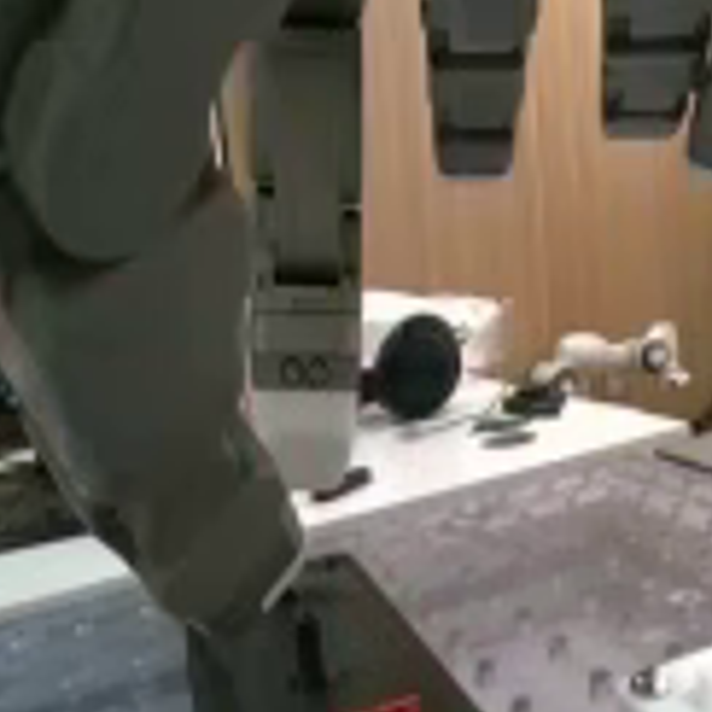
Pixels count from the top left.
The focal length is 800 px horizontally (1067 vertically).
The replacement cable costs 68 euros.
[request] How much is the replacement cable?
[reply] 68 euros
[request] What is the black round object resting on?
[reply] The black round object is on a white table.
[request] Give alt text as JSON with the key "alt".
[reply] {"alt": "Grey robot parts in front of a white table with a black round object, with a wooden wall behind"}
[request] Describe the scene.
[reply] Large grey robot parts fill the left side of the view. Behind them is a white table holding a black round object, a small white jointed device and a few dark items. A wood-panelled wall with dark grey hanging objects is in the background, and a patterned grey surface is in front.
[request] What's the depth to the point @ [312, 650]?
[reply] Approximately 0.23 m.
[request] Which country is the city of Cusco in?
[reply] Cusco is in Peru.
